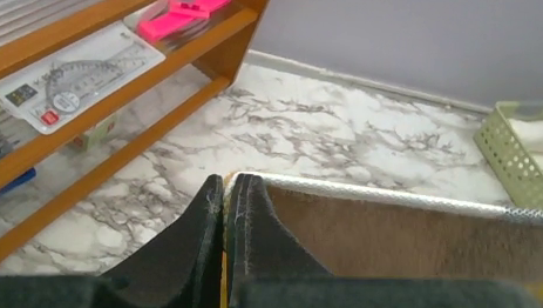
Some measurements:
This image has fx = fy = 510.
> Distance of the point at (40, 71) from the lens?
0.500 metres
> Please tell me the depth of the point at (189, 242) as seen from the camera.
0.093 metres
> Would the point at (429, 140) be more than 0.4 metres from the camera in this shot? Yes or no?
yes
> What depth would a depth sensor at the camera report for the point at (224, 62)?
0.764 metres
